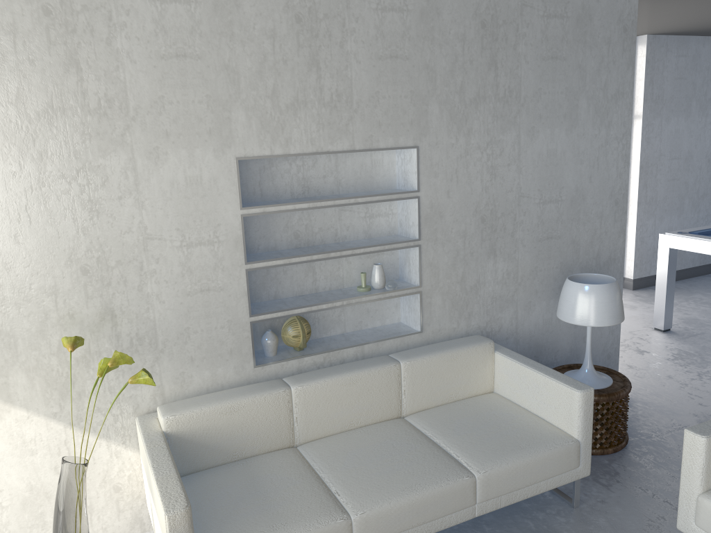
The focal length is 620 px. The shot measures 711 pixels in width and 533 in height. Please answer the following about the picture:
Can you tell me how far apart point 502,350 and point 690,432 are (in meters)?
1.05

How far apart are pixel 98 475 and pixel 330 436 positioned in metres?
1.03

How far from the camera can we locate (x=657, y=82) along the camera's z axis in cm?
598

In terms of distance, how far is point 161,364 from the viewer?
8.96 ft

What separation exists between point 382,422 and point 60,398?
1.44 m

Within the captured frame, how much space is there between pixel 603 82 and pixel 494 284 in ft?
4.35

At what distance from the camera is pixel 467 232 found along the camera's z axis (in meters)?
3.32

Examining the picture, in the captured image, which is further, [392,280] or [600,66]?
[600,66]

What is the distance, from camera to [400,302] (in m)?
3.46

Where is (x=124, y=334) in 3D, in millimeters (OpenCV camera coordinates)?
(-988, 293, 2636)

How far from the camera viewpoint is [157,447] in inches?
95.1

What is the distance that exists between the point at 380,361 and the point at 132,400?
1145 mm

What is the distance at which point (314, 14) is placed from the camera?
274cm

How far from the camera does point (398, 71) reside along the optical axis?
2.97 meters

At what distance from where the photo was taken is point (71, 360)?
231 centimetres

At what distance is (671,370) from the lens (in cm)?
435

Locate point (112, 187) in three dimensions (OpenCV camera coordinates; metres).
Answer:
(-0.99, -0.32, 2.51)

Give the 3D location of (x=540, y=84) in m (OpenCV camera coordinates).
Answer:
(1.01, -0.99, 3.35)

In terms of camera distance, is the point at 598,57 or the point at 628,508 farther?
the point at 598,57

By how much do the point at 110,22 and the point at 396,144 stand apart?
53.7 inches

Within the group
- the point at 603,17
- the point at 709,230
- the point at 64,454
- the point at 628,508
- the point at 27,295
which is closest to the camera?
the point at 27,295

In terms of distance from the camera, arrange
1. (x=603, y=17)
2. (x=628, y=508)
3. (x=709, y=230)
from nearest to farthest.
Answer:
(x=628, y=508) → (x=603, y=17) → (x=709, y=230)

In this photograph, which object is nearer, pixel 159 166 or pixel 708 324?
pixel 159 166
